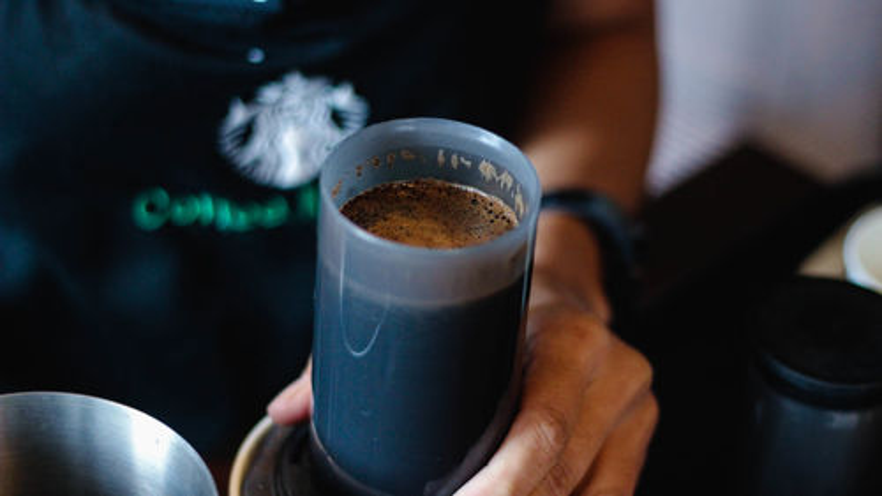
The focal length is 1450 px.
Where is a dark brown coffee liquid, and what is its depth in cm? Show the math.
Pixel: (431, 214)
Edges: (341, 209), (515, 219)
Size in pixels = √((515 - 341)² + (219 - 209)²) = 174 px
True size ≈ 5.5 cm
Depth = focal length × true size / size in pixels = 1450 × 5.5 / 174 = 45.8 cm
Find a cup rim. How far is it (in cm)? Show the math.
Pixel: (441, 129)
Edges: (321, 170), (540, 198)
Size in pixels = √((540 - 321)² + (198 - 170)²) = 221 px
True size ≈ 6.9 cm
Depth = focal length × true size / size in pixels = 1450 × 6.9 / 221 = 45.3 cm
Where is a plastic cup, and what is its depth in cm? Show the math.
Pixel: (417, 316)
Edges: (399, 493), (438, 122)
Size in pixels = √((438 - 399)² + (493 - 122)²) = 373 px
True size ≈ 11.2 cm
Depth = focal length × true size / size in pixels = 1450 × 11.2 / 373 = 43.5 cm
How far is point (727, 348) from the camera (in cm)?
62.7
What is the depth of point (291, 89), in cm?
65.5
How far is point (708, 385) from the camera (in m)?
0.605
